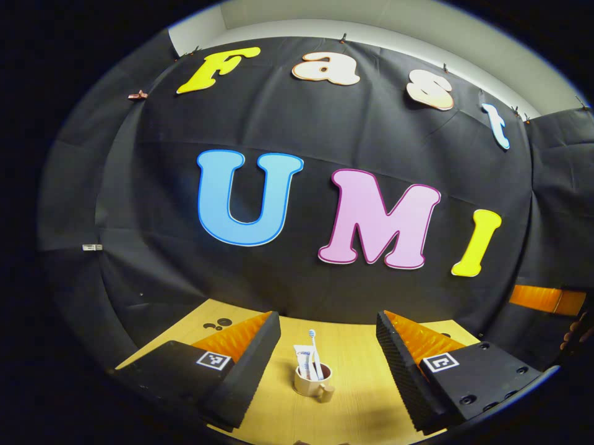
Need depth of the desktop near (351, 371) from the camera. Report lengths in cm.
39.4 cm
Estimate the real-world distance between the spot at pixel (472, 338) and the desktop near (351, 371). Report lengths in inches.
21.9 in
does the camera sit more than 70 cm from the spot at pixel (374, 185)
No
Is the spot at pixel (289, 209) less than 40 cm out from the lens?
No
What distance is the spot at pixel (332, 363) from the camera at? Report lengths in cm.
43.2 cm
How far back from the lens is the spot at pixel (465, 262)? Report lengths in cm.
52.2 cm
